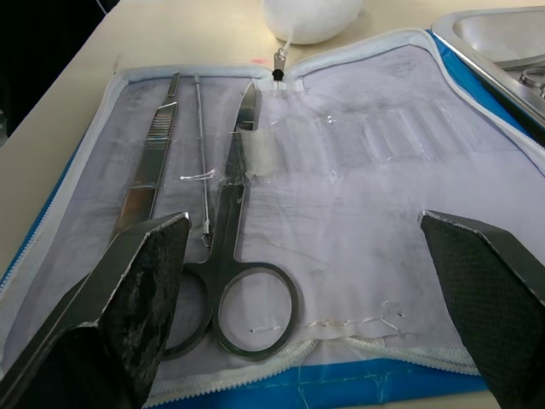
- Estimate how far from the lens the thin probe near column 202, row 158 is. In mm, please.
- Depth: 130 millimetres.
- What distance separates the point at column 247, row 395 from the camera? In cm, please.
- Roughly 7.7 centimetres.
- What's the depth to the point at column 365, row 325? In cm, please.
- Close to 8.5 centimetres.
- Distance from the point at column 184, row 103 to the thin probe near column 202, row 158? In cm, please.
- Straight line: 4.1 centimetres.
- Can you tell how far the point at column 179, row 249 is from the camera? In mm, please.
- About 89 millimetres.
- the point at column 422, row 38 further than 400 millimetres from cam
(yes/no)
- no
